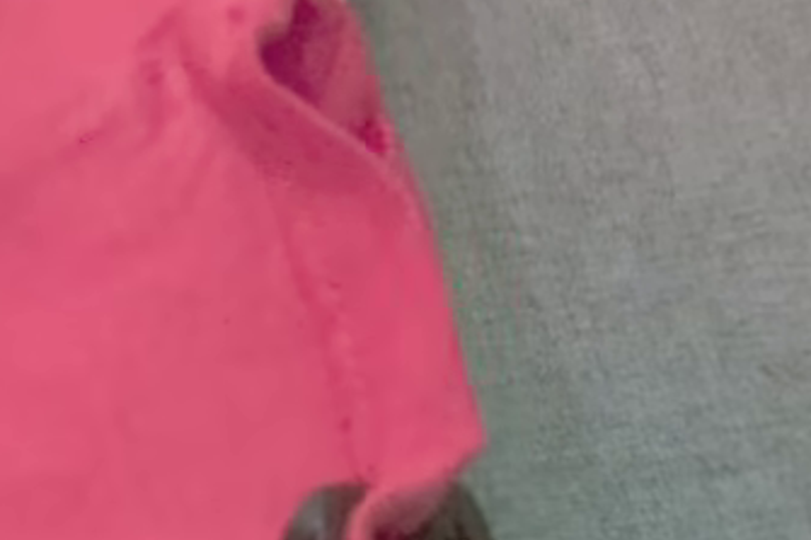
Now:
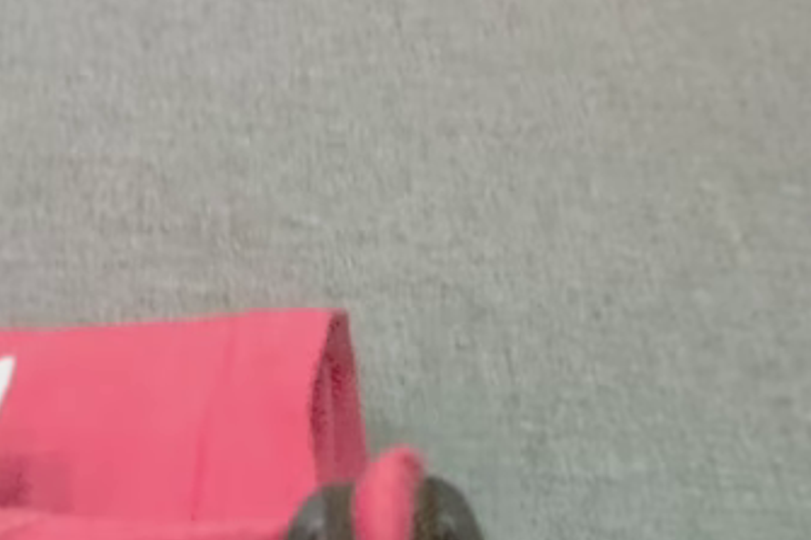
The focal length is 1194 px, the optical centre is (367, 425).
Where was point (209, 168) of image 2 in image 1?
out of view
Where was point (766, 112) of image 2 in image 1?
out of view
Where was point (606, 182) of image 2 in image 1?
out of view
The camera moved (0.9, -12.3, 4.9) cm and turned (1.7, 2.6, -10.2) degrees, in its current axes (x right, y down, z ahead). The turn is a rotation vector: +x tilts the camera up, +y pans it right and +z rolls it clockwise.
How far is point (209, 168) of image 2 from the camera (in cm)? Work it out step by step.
Same point in image 1: out of view, so can't triangulate
Depth ~ 21.1 cm
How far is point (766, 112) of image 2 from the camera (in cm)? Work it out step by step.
Same point in image 1: out of view, so can't triangulate
Depth ~ 24.7 cm
